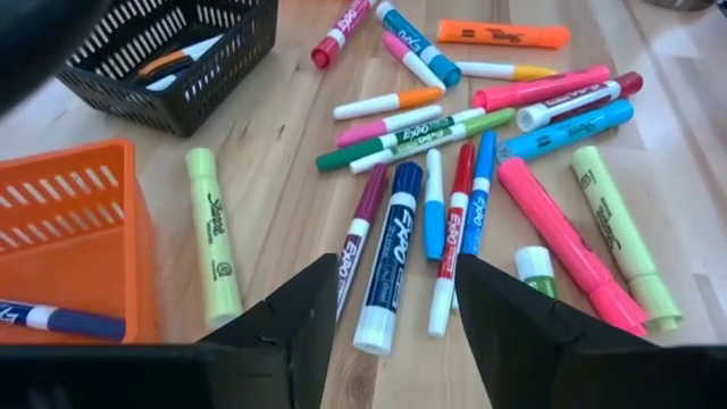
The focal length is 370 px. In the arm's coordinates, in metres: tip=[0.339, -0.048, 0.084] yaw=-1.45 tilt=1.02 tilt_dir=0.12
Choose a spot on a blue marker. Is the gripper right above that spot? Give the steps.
Blue marker: pixel (377, 318)
Spot straight below the gripper: (387, 358)
Offset right in the picture ≈ -0.005 m
Offset up in the picture ≈ 0.016 m
Picture right, in the arm's axes = (cos(yaw), sin(yaw)) = (cos(-1.45), sin(-1.45)) = (0.121, -0.993)
Picture up, in the arm's axes = (-sin(yaw), cos(yaw)) = (0.993, 0.121)
Move = offset right * picture right + offset up * picture up = -0.005 * (0.121, -0.993) + 0.016 * (0.993, 0.121) = (0.015, 0.007) m
Target = tip + move = (0.339, -0.048) + (0.015, 0.007) = (0.354, -0.041) m
Distance to move = sqrt(0.015^2 + 0.007^2) = 0.017 m
Lined up (within 0.02 m)? 0.017 < 0.02, so yes
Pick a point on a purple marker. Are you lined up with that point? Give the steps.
Purple marker: pixel (365, 216)
Spot straight below the gripper: (387, 358)
Offset right in the picture ≈ -0.012 m
Offset up in the picture ≈ 0.079 m
Picture right, in the arm's axes = (cos(yaw), sin(yaw)) = (cos(-1.45), sin(-1.45)) = (0.121, -0.993)
Picture up, in the arm's axes = (-sin(yaw), cos(yaw)) = (0.993, 0.121)
Move = offset right * picture right + offset up * picture up = -0.012 * (0.121, -0.993) + 0.079 * (0.993, 0.121) = (0.077, 0.021) m
Target = tip + move = (0.339, -0.048) + (0.077, 0.021) = (0.416, -0.027) m
Distance to move = sqrt(0.077^2 + 0.021^2) = 0.080 m
Lined up (within 0.02 m)? 0.080 >= 0.02, so no
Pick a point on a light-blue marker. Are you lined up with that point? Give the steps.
Light-blue marker: pixel (553, 136)
Spot straight below the gripper: (387, 358)
Offset right in the picture ≈ 0.119 m
Offset up in the picture ≈ 0.145 m
Picture right, in the arm's axes = (cos(yaw), sin(yaw)) = (cos(-1.45), sin(-1.45)) = (0.121, -0.993)
Picture up, in the arm's axes = (-sin(yaw), cos(yaw)) = (0.993, 0.121)
Move = offset right * picture right + offset up * picture up = 0.119 * (0.121, -0.993) + 0.145 * (0.993, 0.121) = (0.158, -0.101) m
Target = tip + move = (0.339, -0.048) + (0.158, -0.101) = (0.497, -0.149) m
Distance to move = sqrt(0.158^2 + (-0.101)^2) = 0.188 m
Lined up (within 0.02 m)? 0.188 >= 0.02, so no
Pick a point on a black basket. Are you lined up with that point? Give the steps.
Black basket: pixel (148, 27)
Spot straight below the gripper: (387, 358)
Offset right in the picture ≈ -0.193 m
Offset up in the picture ≈ 0.252 m
Picture right, in the arm's axes = (cos(yaw), sin(yaw)) = (cos(-1.45), sin(-1.45)) = (0.121, -0.993)
Picture up, in the arm's axes = (-sin(yaw), cos(yaw)) = (0.993, 0.121)
Move = offset right * picture right + offset up * picture up = -0.193 * (0.121, -0.993) + 0.252 * (0.993, 0.121) = (0.227, 0.222) m
Target = tip + move = (0.339, -0.048) + (0.227, 0.222) = (0.566, 0.174) m
Distance to move = sqrt(0.227^2 + 0.222^2) = 0.318 m
Lined up (within 0.02 m)? 0.318 >= 0.02, so no
